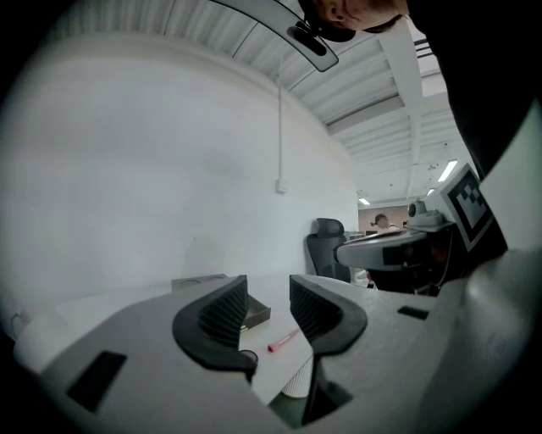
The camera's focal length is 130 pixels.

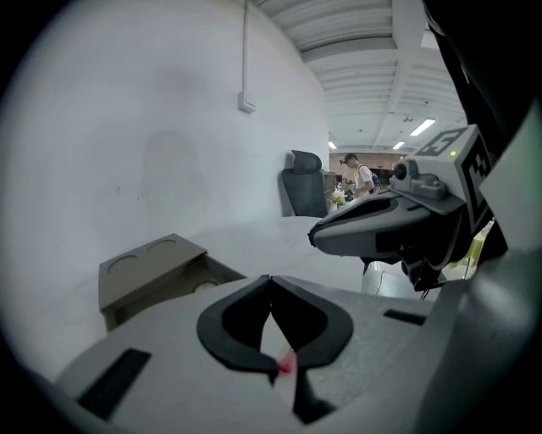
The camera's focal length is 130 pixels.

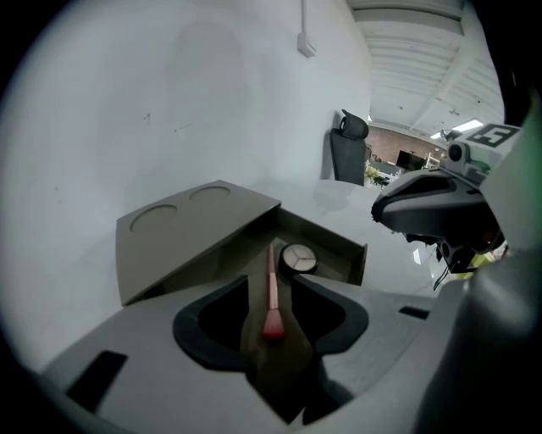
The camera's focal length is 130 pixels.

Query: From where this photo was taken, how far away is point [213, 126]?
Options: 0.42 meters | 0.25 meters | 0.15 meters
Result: 0.25 meters
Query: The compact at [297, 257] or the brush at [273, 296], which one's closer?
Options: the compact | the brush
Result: the brush
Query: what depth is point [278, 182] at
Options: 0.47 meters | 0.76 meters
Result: 0.47 meters
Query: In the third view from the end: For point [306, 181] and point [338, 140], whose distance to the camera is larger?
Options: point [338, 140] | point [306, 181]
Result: point [338, 140]
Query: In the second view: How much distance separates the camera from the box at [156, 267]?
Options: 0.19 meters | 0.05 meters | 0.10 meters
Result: 0.19 meters
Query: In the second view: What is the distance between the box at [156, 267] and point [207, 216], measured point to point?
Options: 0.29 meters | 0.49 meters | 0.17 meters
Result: 0.29 meters
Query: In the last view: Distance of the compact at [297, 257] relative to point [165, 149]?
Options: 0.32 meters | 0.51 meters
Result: 0.32 meters
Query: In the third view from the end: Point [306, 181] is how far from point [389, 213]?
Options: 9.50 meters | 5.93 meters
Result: 5.93 meters
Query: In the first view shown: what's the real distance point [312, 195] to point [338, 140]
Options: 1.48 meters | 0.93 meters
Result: 1.48 meters
